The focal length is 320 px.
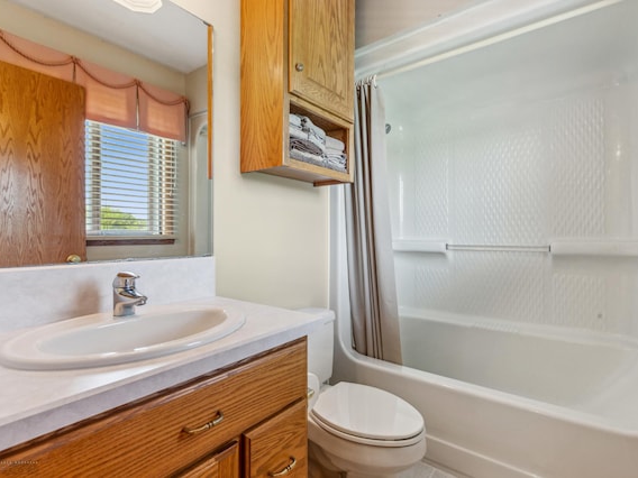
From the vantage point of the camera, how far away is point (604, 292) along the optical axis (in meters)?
1.74

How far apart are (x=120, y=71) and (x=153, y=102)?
0.40 ft

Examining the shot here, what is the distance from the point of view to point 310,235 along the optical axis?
178 centimetres

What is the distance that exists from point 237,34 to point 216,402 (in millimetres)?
1425

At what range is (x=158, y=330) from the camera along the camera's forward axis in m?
0.94

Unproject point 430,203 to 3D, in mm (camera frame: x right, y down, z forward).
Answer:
(869, -274, 2418)

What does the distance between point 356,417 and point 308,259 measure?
0.84 m

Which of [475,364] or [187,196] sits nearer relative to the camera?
[187,196]

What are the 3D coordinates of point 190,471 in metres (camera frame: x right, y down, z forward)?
(-0.25, 0.45, 0.62)

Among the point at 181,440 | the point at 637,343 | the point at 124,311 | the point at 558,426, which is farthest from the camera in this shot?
the point at 637,343

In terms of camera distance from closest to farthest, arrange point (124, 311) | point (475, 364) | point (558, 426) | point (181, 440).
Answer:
point (181, 440)
point (124, 311)
point (558, 426)
point (475, 364)

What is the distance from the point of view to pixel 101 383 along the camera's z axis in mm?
514

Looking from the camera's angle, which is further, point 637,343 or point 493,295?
point 493,295

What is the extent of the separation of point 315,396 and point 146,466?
0.88 metres

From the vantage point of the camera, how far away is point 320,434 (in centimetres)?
117

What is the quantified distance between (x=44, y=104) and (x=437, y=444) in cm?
193

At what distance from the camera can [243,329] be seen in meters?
0.81

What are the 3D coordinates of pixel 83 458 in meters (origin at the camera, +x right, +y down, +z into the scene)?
(-0.36, 0.33, 0.49)

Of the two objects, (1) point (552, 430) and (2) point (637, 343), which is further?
(2) point (637, 343)

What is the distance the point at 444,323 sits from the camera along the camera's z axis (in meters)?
2.13

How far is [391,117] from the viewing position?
97.1 inches

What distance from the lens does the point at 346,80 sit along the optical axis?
1535mm

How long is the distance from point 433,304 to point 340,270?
922 millimetres
